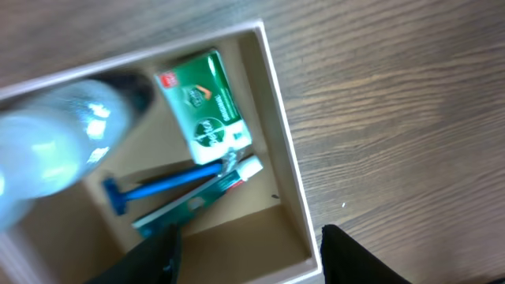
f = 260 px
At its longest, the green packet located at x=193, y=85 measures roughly 9 centimeters.
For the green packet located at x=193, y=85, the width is 5 centimeters.
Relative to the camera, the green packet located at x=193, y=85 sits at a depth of 21 centimeters.
